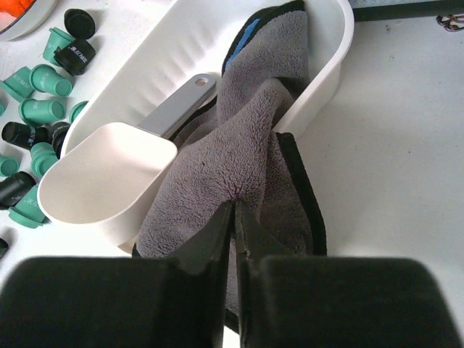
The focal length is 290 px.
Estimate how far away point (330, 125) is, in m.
0.24
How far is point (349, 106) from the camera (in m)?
0.23
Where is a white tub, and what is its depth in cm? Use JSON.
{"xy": [189, 43], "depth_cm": 28.1}
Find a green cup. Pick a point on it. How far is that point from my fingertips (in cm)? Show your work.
Where the fingertips would meet: at (223, 210), depth ≈ 14.9 cm
Green cup: at (46, 80), depth ≈ 34.8 cm
Forward = object depth - fingertip depth = 34.8 - 14.9 = 19.9 cm
Right of the fingertips ≈ -22.7 cm
Down from the fingertips ≈ -13.6 cm
Distance = √(forward² + right² + down²) = √(19.9² + (-22.7)² + (-13.6)²) = 33.1 cm
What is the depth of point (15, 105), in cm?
40.3
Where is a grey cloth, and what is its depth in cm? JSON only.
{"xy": [230, 159], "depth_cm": 16.0}
